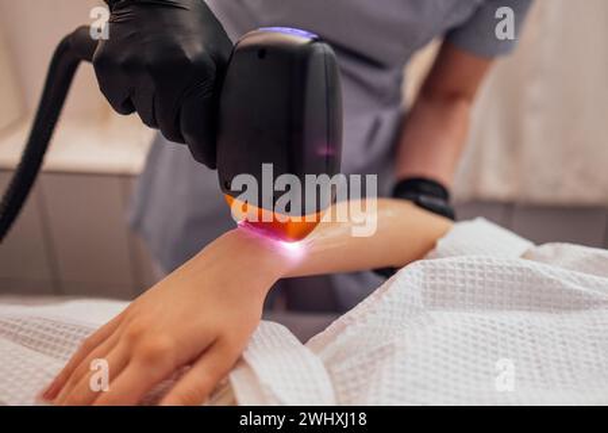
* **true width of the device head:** 80 millimetres
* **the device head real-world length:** 137 millimetres
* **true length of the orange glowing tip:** 67 millimetres
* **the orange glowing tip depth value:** 698 millimetres
